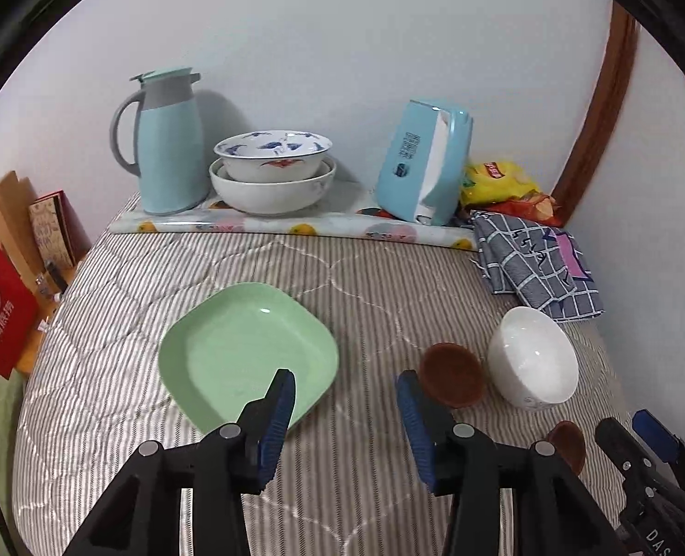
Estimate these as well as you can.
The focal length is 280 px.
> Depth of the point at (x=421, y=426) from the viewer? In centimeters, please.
Estimated at 8 centimeters.
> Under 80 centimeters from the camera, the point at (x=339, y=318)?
yes
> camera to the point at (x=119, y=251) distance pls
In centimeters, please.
Its depth is about 33 centimeters.
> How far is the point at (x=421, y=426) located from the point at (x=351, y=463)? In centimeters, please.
Close to 16 centimeters.
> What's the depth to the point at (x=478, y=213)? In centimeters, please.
Somewhere near 40 centimeters.
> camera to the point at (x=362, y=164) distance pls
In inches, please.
Around 21 inches.
